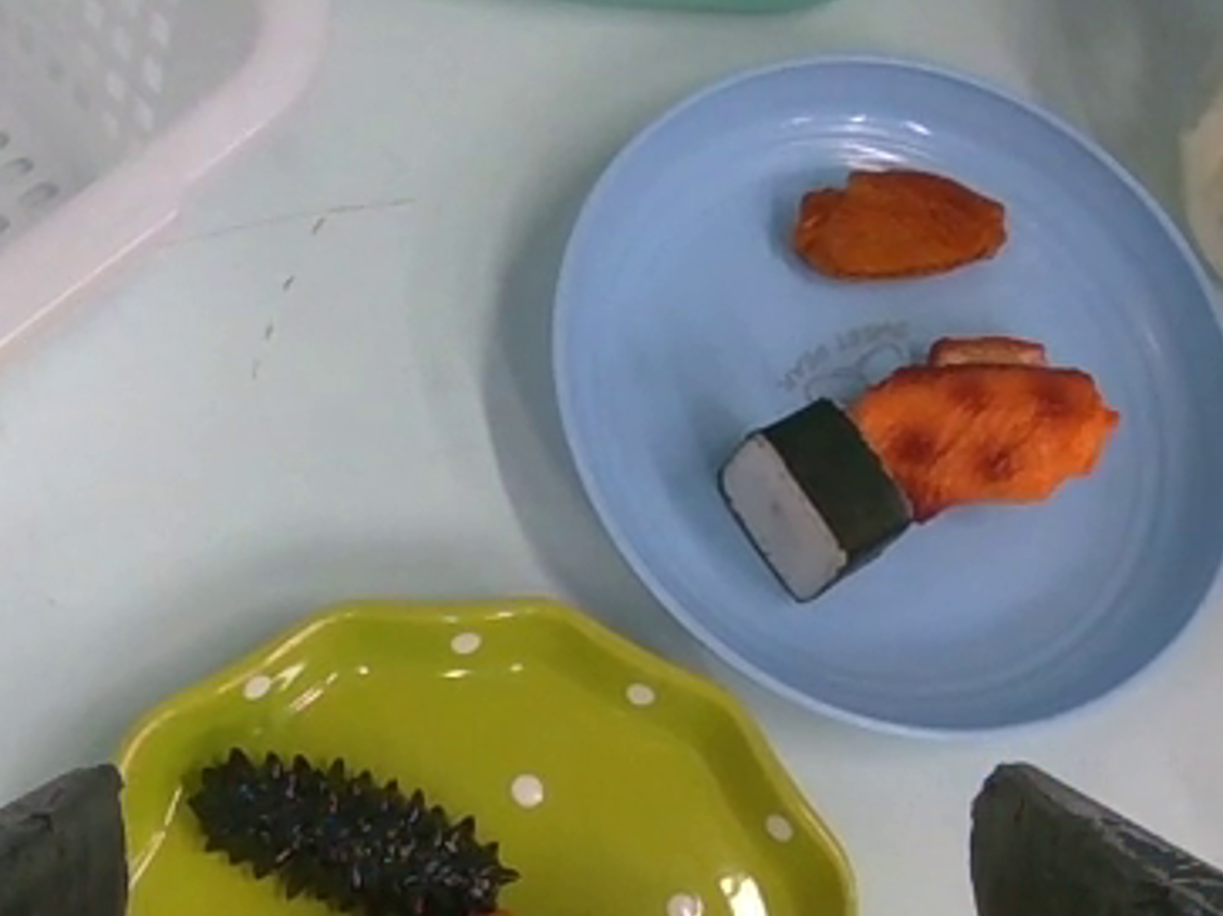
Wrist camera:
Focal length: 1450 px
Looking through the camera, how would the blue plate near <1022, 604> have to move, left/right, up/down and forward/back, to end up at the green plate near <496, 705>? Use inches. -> 5.6 inches left, 1.0 inches down and 1.6 inches back
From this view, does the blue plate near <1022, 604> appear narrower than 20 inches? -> Yes
